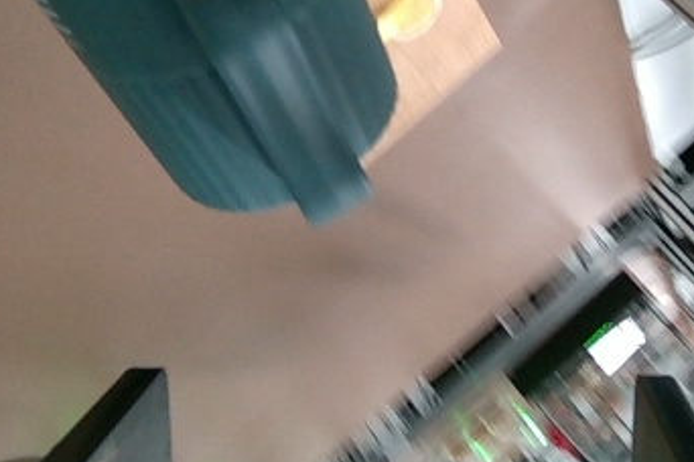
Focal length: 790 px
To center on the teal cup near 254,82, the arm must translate left.
